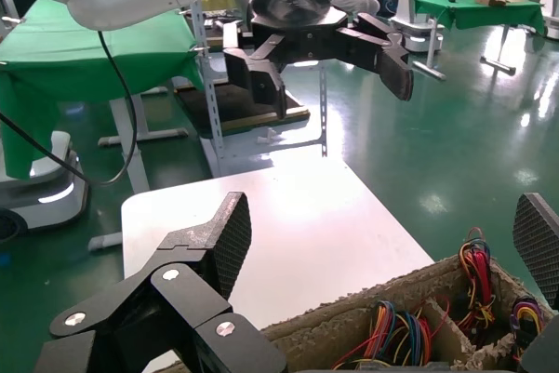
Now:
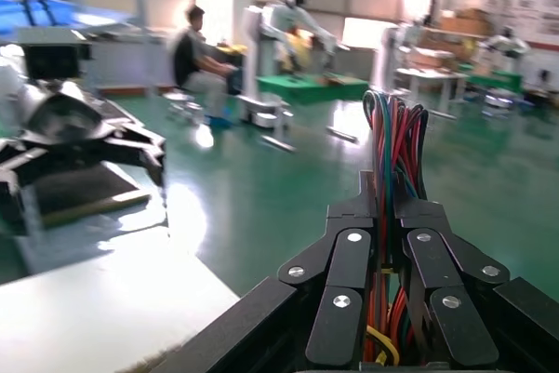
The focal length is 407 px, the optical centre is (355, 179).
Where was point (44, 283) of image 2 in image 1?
[226, 184]
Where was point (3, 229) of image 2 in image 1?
[191, 131]
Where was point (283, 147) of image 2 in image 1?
[432, 74]
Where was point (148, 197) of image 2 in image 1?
[309, 114]
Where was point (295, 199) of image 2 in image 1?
[442, 130]
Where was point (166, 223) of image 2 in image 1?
[322, 141]
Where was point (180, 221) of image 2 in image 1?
[330, 141]
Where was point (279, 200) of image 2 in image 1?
[426, 130]
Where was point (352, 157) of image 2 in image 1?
[506, 90]
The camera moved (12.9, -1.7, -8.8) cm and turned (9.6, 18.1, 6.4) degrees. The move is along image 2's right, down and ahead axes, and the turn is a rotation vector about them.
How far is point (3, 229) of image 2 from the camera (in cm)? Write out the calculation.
Same point in image 1: (191, 131)
Lens distortion: small
With the camera's turn undone = (191, 131) rotated by (-9.6, -18.1, -6.4) degrees = (12, 228)
Shift in x = 12 − 3 = 9 px, too small to triangulate
Depth ≈ 222.3 cm
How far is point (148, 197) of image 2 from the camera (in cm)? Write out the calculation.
Same point in image 1: (309, 114)
Lens distortion: small
With the camera's turn undone = (309, 114) rotated by (-9.6, -18.1, -6.4) degrees = (167, 194)
Shift in x = 167 − 148 = 19 px
Pixels from centre = 167 − 355 = -188 px
Depth = (focal length × move right − pixels from centre × move ahead) / shift = (407 × 12.9 − (-188) × (-8.8)) / 19 = (5250.3 − 1654.4) / 19 = 3595.9 / 19 = 189.3 cm
